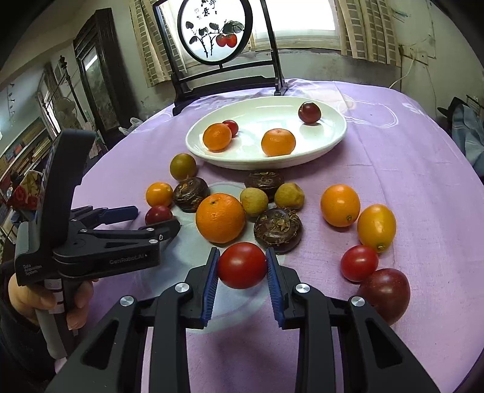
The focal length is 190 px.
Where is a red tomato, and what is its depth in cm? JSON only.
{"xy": [242, 265], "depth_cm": 10.3}
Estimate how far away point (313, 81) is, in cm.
47.9
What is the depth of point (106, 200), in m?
0.276
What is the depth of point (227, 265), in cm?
10.4
